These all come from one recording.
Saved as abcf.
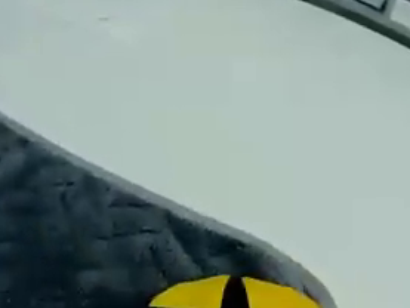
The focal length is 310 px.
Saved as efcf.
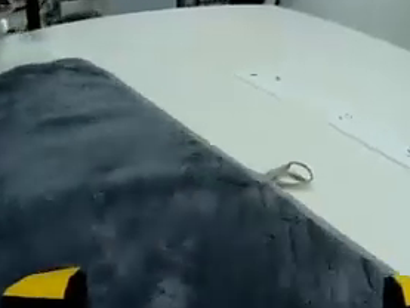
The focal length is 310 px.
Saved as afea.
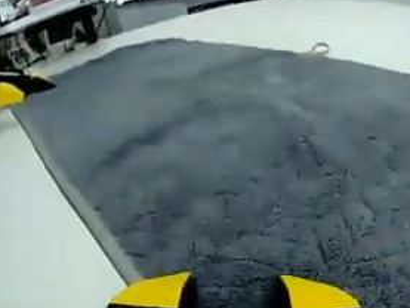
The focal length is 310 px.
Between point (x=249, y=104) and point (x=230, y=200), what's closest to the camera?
point (x=230, y=200)

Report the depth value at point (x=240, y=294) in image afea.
4.8 in

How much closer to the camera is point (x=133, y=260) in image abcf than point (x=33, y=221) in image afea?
2.5 in

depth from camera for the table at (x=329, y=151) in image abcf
8.6 in

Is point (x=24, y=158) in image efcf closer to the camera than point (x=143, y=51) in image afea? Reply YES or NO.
YES

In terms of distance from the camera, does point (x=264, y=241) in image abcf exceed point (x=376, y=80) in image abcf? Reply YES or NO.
NO

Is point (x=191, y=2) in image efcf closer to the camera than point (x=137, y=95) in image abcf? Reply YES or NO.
NO

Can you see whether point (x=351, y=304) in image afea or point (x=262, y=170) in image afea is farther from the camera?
point (x=262, y=170) in image afea

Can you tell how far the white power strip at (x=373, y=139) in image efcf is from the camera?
11.8 in

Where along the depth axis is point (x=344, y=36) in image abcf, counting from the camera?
21.3 in

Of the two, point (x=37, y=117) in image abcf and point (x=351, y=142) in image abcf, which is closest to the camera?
point (x=37, y=117) in image abcf

